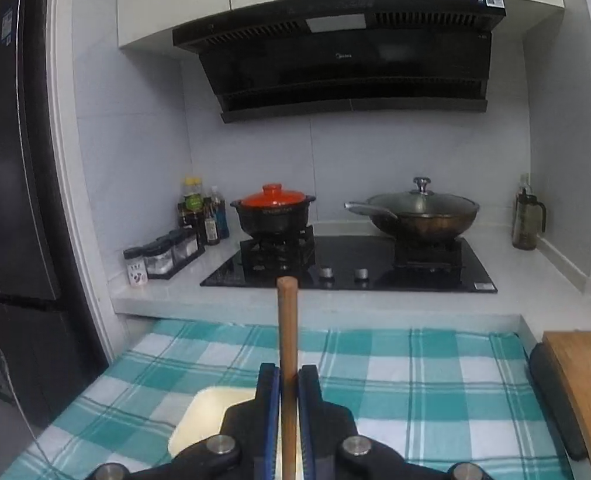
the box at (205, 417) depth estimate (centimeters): 38.6
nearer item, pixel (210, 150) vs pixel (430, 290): pixel (430, 290)
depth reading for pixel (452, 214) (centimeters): 80.1
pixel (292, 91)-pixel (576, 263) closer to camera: pixel (576, 263)
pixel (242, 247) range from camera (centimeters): 102.0
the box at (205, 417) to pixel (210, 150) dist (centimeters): 109.8
